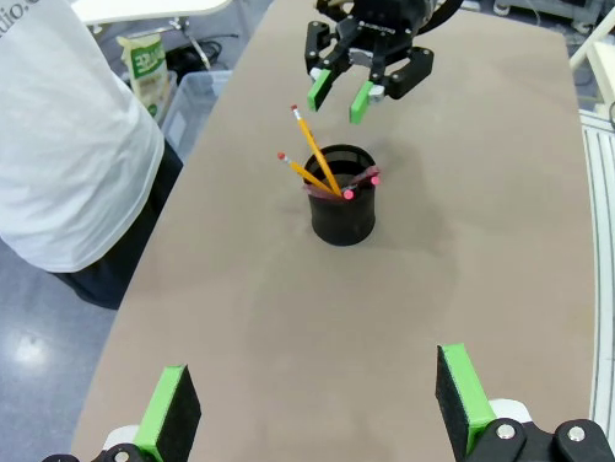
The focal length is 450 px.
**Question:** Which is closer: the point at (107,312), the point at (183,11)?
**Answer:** point at (183,11)

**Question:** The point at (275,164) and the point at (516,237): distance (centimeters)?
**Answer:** 34.9

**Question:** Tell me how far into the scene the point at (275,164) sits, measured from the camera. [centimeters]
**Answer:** 63.6

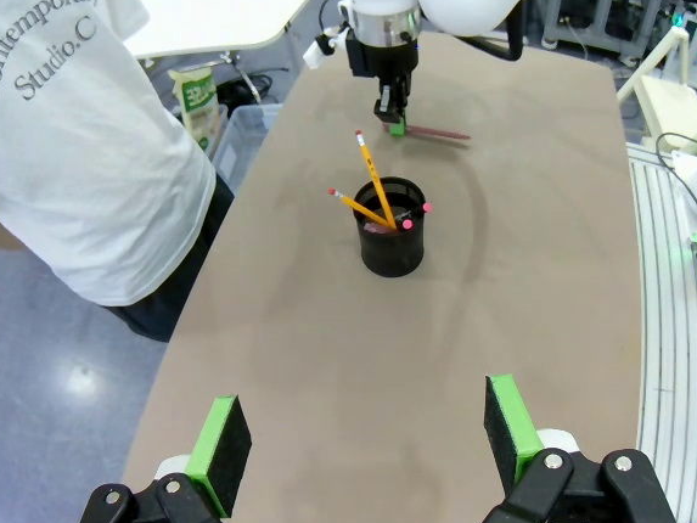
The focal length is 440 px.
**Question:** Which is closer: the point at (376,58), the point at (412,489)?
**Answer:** point at (412,489)

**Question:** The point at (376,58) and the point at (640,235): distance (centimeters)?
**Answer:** 56.8

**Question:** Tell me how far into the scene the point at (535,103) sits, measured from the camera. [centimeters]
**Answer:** 69.2

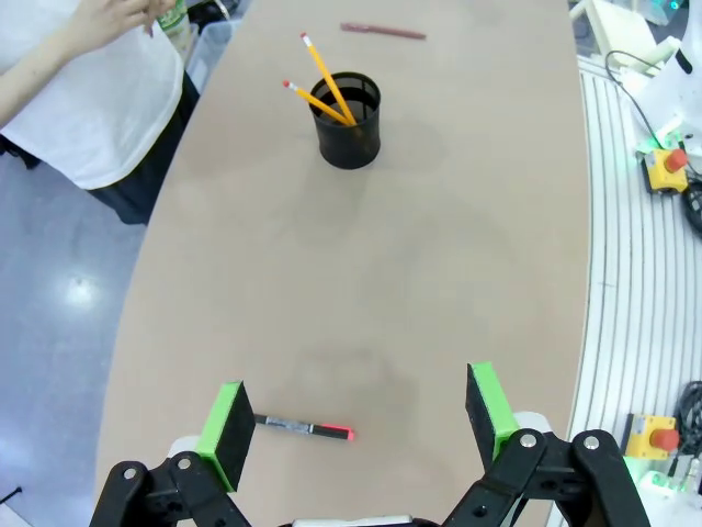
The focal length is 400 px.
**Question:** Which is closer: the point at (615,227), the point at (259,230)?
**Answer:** point at (259,230)

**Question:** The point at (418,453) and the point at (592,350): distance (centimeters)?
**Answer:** 36.6

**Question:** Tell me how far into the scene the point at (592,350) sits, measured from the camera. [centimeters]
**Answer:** 57.6

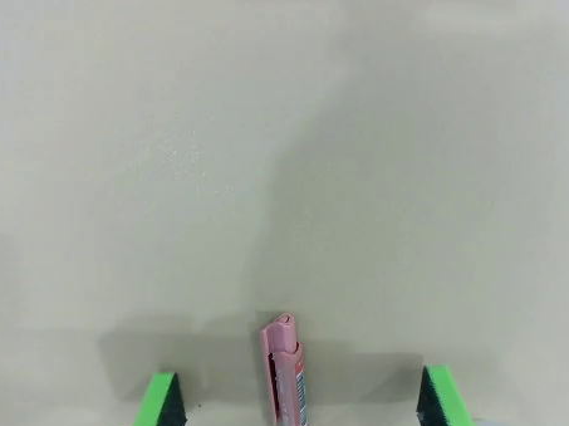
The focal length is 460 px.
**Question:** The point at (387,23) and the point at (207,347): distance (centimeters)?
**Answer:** 11.0

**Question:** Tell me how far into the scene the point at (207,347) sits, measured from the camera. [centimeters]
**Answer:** 14.0

